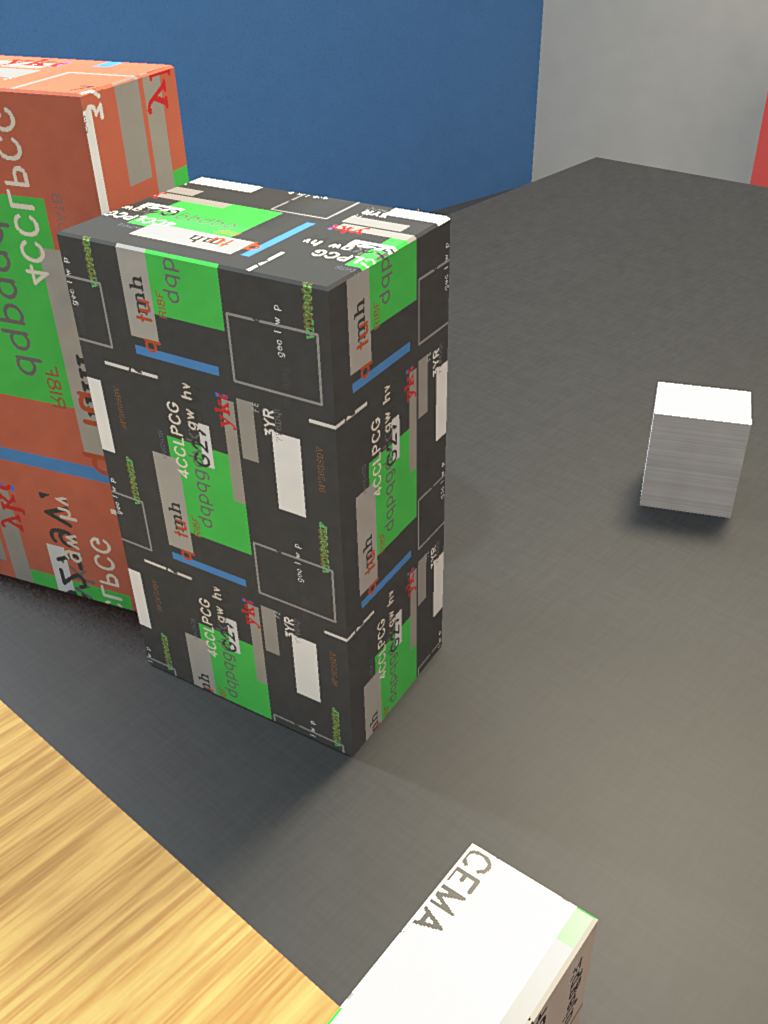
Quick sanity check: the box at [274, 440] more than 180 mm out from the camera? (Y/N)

Y.

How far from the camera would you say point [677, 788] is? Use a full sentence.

Point [677, 788] sits 317 mm from the camera.

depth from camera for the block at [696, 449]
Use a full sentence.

The distance between the lens and the block at [696, 449] is 432 mm.

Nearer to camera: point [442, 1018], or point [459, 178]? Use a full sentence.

Depth-wise, of point [442, 1018] and point [459, 178], the nearer is point [442, 1018].

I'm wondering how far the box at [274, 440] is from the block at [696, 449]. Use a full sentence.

From the block at [696, 449] to the box at [274, 440] it is 236 mm.

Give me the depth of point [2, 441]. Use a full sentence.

Seen from the camera, point [2, 441] lies at a depth of 372 mm.

